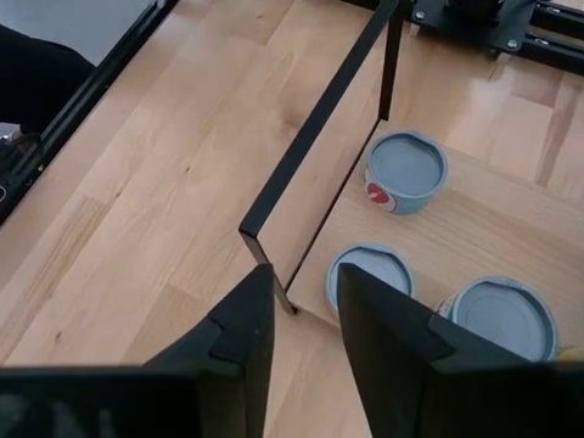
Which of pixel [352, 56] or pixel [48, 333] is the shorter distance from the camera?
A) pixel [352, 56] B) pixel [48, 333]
A)
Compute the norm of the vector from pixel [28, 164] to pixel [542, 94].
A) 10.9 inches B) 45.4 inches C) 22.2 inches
C)
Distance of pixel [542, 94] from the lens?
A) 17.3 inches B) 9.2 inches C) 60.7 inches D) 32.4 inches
A)
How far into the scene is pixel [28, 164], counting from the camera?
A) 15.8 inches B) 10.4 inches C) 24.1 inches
A)
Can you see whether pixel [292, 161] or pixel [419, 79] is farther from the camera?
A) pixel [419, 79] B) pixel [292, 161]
A)
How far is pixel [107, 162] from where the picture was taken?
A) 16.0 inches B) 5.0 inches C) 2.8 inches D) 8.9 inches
A)
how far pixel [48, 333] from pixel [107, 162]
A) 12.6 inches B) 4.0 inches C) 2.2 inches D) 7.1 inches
D)
